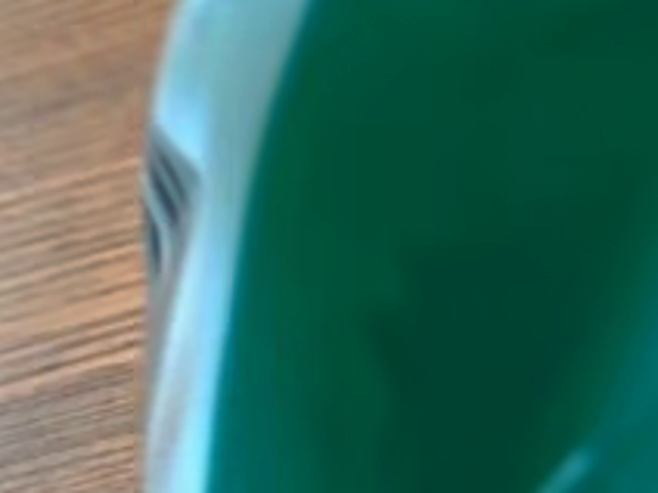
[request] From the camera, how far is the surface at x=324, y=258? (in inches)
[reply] Depth: 7.7 inches.
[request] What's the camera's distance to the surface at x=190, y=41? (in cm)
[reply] Roughly 19.4 centimetres from the viewpoint.
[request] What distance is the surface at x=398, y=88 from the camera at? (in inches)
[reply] Roughly 7.8 inches from the viewpoint.
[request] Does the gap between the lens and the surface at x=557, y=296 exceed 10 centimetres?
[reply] Yep.
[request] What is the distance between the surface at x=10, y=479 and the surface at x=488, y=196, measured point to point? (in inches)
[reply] It's about 4.5 inches.
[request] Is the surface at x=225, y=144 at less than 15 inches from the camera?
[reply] Yep.
